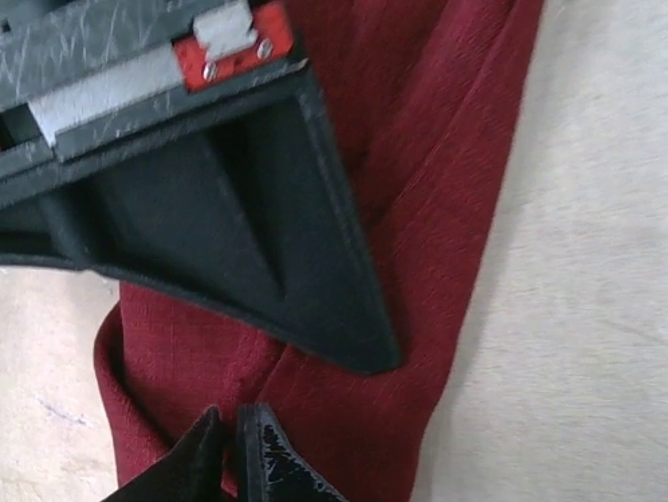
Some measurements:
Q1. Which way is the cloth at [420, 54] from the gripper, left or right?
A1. Right

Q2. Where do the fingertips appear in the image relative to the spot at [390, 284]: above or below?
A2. Below

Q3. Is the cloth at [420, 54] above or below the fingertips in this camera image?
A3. Above

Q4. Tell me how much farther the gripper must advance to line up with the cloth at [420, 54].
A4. 6.7 cm

